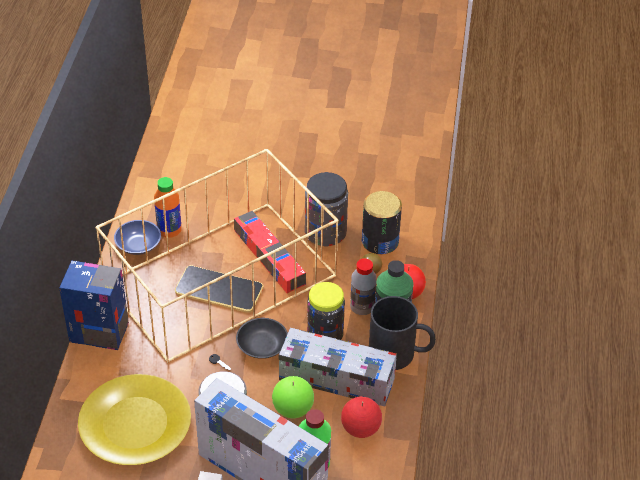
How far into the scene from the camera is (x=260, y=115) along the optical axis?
115.19 inches

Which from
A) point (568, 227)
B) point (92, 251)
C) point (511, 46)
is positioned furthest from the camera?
point (511, 46)

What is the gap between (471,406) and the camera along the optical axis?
11.266 feet

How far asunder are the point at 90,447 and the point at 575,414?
60.73 inches

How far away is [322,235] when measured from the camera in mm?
2569

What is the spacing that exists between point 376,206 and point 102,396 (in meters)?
0.635

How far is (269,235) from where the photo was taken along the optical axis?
2.621m

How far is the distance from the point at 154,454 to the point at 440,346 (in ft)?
4.668

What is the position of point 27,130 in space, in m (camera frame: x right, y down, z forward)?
(-0.907, -0.339, 4.150)

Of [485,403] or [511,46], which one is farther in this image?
[511,46]

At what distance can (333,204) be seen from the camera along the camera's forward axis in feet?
8.431

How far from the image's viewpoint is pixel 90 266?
2.400 metres

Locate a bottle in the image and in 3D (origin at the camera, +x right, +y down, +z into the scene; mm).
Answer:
(169, 208), at (-293, -61, 2606)

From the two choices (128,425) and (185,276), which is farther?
(185,276)

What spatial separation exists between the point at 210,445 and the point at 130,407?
0.637ft

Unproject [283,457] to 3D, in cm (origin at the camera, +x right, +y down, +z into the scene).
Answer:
(-5.8, 34.5, 212.3)

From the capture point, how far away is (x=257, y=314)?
8.261 feet

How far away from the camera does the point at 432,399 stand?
11.311 feet
